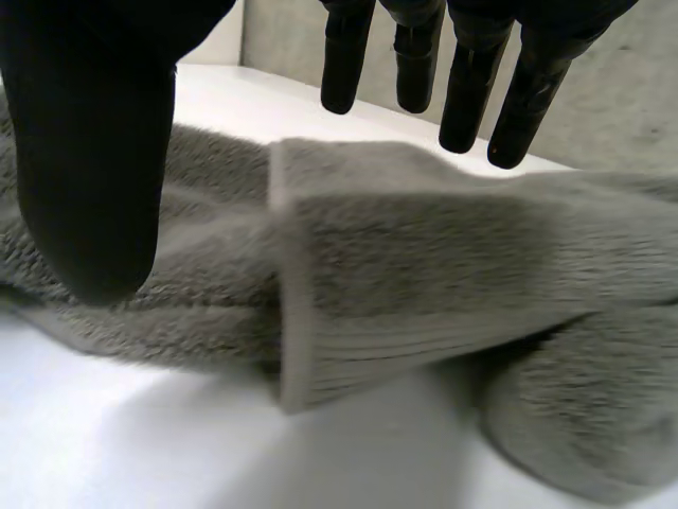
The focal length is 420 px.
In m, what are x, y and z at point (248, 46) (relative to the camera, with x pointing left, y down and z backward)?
(0.191, -0.450, -0.911)

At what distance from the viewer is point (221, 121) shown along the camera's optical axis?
19.15 inches

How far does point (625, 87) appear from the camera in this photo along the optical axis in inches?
22.29

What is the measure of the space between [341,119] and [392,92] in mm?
194

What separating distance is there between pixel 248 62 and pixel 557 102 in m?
0.640

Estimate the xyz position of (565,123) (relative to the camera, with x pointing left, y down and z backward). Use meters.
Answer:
(-0.344, -0.191, -0.620)

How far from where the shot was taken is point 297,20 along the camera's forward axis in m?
0.824

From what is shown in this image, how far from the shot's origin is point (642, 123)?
0.568m

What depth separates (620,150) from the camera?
591 mm

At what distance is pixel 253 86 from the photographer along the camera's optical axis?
2.359ft

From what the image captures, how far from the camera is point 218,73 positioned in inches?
30.69

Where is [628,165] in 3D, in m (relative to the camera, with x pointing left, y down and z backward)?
(-0.420, -0.122, -0.591)

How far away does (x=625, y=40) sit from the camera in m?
0.551

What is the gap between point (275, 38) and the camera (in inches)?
34.10

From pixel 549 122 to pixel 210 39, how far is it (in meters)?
0.653
